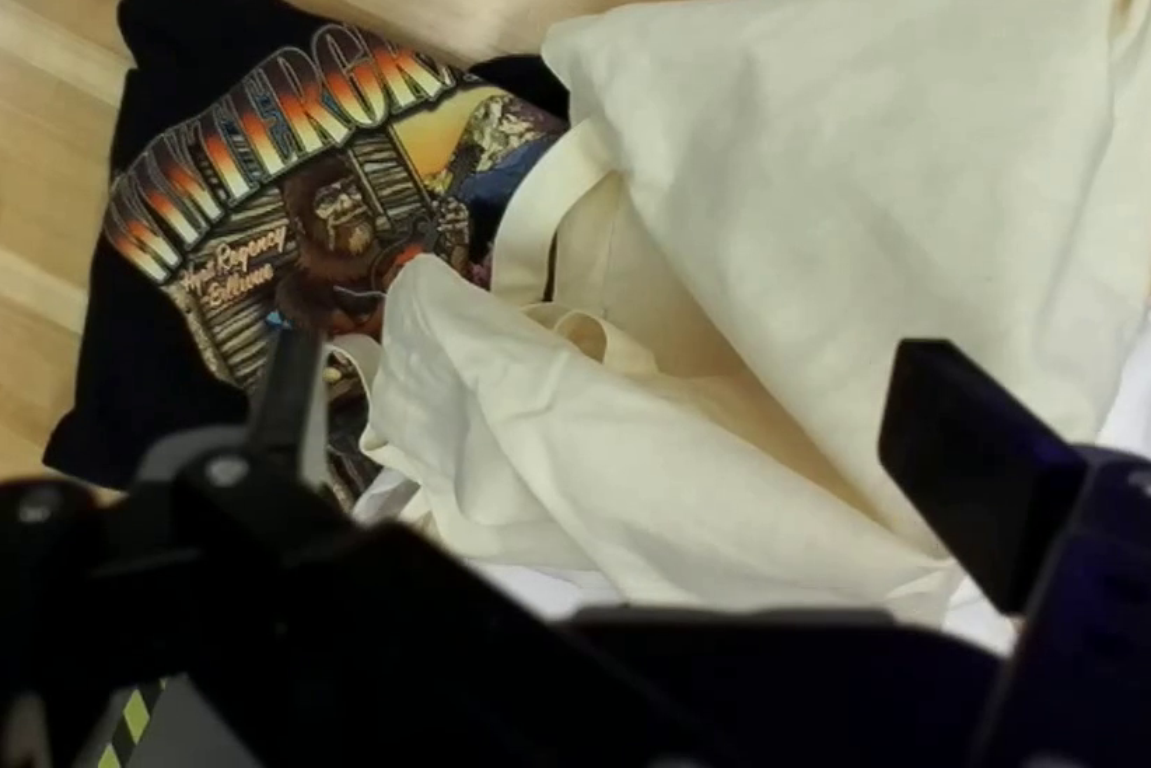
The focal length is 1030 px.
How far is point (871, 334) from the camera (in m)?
0.317
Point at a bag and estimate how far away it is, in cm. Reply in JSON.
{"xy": [854, 170], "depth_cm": 32.0}
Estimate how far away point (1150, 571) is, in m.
0.094
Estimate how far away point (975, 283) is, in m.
0.292
